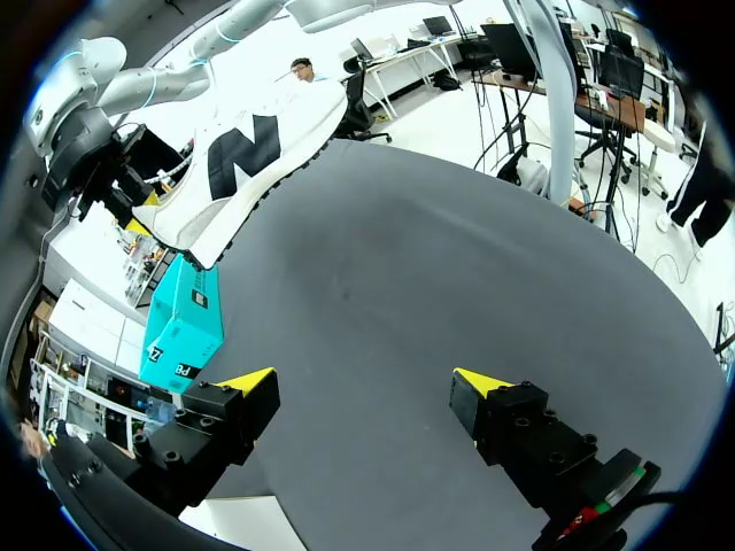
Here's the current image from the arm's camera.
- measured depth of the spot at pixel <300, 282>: 49.1 cm.
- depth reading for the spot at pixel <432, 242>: 38.2 cm.
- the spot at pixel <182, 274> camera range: 54.2 cm.
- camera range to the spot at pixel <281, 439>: 32.2 cm.
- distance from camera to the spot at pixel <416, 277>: 36.6 cm.
